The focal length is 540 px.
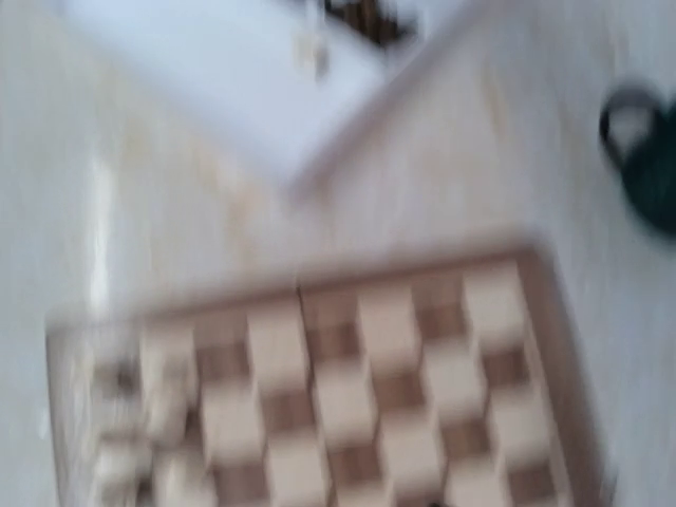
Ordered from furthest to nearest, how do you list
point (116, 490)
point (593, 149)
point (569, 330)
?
point (593, 149) > point (569, 330) > point (116, 490)

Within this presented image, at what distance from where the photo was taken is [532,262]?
0.295m

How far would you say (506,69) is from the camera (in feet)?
1.185

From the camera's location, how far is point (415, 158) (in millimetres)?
338

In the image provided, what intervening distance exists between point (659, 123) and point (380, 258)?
0.606ft

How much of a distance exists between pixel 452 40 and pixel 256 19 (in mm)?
141

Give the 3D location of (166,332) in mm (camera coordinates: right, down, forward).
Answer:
(-88, 41, 276)

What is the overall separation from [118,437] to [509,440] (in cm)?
20.3

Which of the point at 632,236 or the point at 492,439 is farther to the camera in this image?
the point at 632,236

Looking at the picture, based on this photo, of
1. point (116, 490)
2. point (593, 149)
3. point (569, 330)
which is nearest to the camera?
point (116, 490)

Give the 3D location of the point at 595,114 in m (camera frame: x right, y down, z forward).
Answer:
(0.186, -0.099, 0.354)

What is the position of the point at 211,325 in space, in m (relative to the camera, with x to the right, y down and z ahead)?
(-0.064, 0.038, 0.278)

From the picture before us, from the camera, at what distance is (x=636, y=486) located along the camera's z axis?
0.922 feet

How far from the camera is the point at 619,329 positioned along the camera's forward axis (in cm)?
31.0

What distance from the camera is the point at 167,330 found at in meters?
0.276

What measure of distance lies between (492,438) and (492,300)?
0.243 ft

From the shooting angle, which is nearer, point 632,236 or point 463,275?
point 463,275

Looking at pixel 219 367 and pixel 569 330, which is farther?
pixel 569 330

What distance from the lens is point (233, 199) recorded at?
0.326 meters

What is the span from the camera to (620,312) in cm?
31.3

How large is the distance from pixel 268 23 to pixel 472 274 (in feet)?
0.732

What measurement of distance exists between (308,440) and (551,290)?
0.513ft

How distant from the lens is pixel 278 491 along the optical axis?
254 millimetres
